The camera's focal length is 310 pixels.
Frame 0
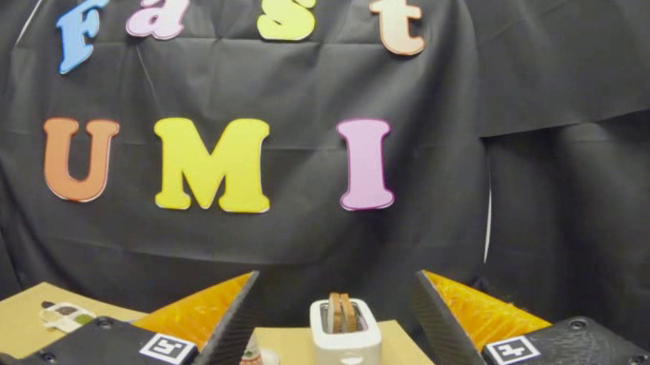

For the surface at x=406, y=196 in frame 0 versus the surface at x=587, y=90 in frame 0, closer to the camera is the surface at x=587, y=90 in frame 0.
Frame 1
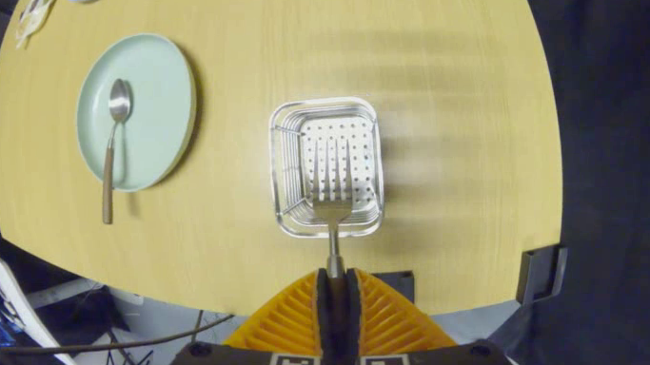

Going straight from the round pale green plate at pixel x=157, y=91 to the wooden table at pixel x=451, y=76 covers 13.5 in.
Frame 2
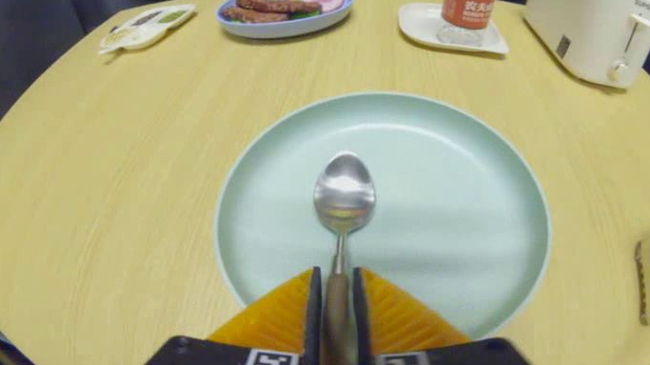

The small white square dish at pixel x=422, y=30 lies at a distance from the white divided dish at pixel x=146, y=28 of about 17.4 in.
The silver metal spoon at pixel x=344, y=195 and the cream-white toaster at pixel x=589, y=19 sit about 13.9 in from each other.
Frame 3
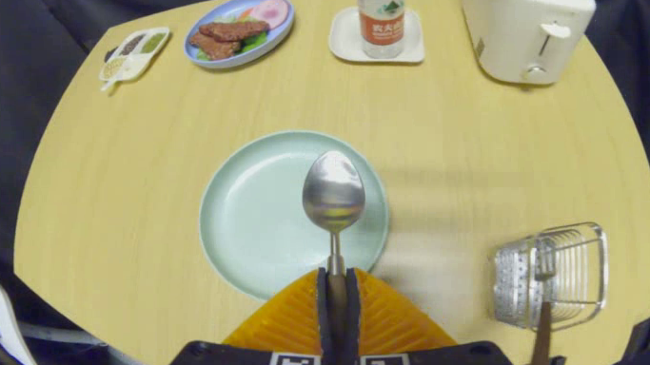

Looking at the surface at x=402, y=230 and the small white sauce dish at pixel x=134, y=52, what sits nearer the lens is the surface at x=402, y=230.
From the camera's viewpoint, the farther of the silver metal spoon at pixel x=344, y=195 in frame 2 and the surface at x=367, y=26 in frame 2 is the surface at x=367, y=26 in frame 2.
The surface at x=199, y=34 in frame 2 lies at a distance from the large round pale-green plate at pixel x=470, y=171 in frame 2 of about 16.4 in.
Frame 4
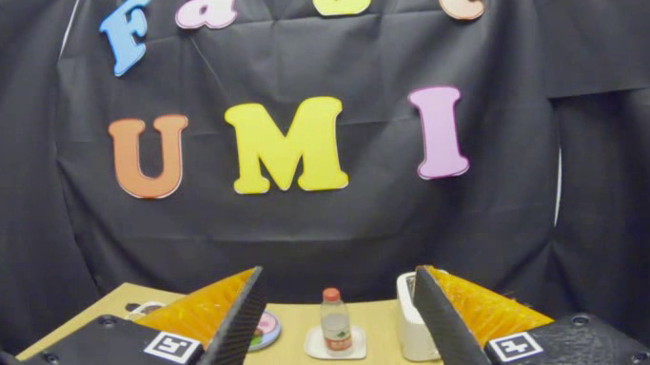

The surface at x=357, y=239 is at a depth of 35.5 in.
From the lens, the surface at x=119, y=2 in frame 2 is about 22.8 in away.
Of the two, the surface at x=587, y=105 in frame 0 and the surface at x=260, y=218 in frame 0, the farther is the surface at x=260, y=218 in frame 0.
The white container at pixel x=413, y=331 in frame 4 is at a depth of 19.1 in.
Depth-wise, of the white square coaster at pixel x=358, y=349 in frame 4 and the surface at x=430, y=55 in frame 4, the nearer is the white square coaster at pixel x=358, y=349 in frame 4.
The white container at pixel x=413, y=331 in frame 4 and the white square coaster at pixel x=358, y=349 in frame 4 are 7.4 in apart.
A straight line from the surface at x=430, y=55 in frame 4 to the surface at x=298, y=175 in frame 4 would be 23.3 in long.
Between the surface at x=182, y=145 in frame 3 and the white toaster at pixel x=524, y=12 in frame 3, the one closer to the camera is the white toaster at pixel x=524, y=12 in frame 3.
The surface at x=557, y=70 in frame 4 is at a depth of 27.2 in.
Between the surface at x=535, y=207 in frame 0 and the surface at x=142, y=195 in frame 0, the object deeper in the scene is the surface at x=142, y=195 in frame 0.
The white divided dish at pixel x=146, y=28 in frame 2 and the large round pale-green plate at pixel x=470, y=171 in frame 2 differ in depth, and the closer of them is the large round pale-green plate.
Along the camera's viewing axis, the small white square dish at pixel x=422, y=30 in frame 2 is 13.4 in out.
